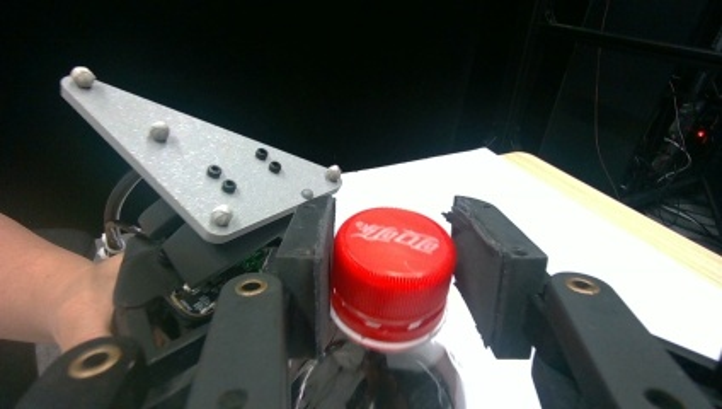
[request] Which is closer to where the photo was taken from, the spot at pixel (235, 159) or the spot at pixel (593, 140)? Reply in plain English.
[reply] From the camera's viewpoint, the closer of the spot at pixel (235, 159) and the spot at pixel (593, 140) is the spot at pixel (235, 159).
[request] Quick one: the spot at pixel (467, 17) nearer the lens than the spot at pixel (130, 65)? (yes/no)
[reply] No.
[request] If you measured from the camera, how much farther would the spot at pixel (557, 72) be than the spot at pixel (261, 169)? Reply in plain English.
[reply] With the spot at pixel (261, 169) set to zero depth, the spot at pixel (557, 72) sits at 1177 mm.
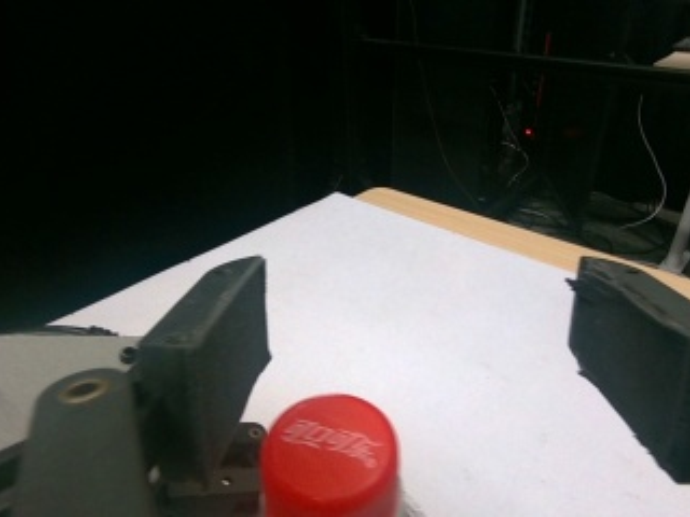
[request] Which is closer to where the photo was taken from, the spot at pixel (423, 173) or the spot at pixel (199, 203)? Reply in plain English.
[reply] From the camera's viewpoint, the closer of the spot at pixel (423, 173) and the spot at pixel (199, 203) is the spot at pixel (199, 203).
[request] Quick one: the spot at pixel (3, 210) nearer the lens than the spot at pixel (410, 490)? (yes/no)
[reply] No.
[request] If you measured from the camera, how much farther would the spot at pixel (537, 436) be than the spot at pixel (113, 339)? Reply in plain English.
[reply] With the spot at pixel (113, 339) set to zero depth, the spot at pixel (537, 436) sits at 189 mm.
